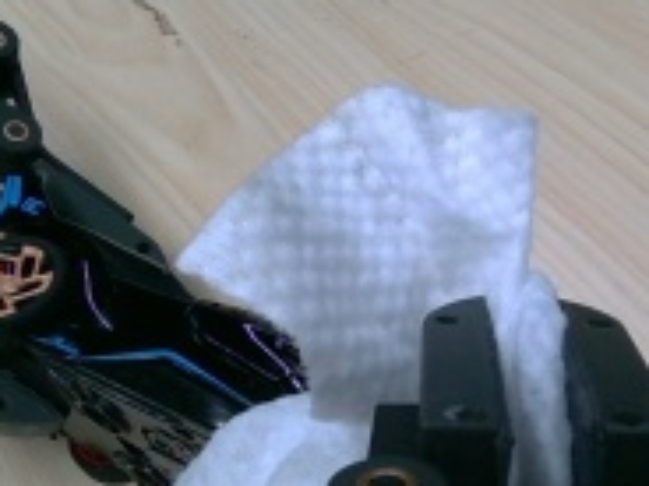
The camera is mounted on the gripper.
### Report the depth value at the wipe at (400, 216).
About 10.0 cm

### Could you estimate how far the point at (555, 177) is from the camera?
About 24.6 cm

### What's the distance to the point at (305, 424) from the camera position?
About 11.7 cm

